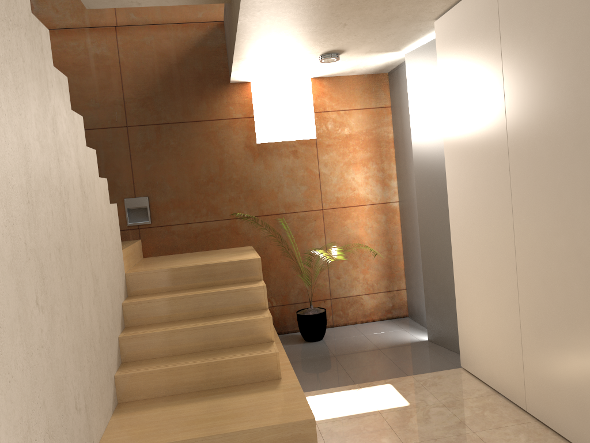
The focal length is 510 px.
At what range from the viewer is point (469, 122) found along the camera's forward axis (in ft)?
10.6

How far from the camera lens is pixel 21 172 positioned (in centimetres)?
202

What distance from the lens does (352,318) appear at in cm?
526

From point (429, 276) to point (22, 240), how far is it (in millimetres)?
3304

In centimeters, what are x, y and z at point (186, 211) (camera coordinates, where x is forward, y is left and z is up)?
(495, 105, 9)

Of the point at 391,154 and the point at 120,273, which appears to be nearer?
the point at 120,273

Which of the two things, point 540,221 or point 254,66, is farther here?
point 254,66

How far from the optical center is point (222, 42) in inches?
194

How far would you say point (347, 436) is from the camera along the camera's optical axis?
114 inches

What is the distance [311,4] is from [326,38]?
0.75m

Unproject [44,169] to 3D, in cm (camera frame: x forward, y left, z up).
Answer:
(230, 113, 23)

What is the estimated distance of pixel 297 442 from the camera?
275cm

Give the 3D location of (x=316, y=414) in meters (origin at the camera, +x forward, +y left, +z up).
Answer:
(3.20, -0.14, -1.21)

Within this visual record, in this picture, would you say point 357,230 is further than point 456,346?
Yes

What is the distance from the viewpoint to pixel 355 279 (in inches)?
207

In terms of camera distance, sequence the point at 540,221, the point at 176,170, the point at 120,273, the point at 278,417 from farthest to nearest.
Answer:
1. the point at 176,170
2. the point at 120,273
3. the point at 278,417
4. the point at 540,221

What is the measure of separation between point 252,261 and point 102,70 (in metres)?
2.37

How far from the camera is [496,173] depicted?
9.82 feet

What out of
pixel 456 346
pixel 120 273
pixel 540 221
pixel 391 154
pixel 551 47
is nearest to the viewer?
pixel 551 47

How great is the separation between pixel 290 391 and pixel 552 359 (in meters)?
1.49

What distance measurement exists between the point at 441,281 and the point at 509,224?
54.9 inches

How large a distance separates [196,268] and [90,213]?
44.8 inches

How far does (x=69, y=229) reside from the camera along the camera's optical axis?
2.59m
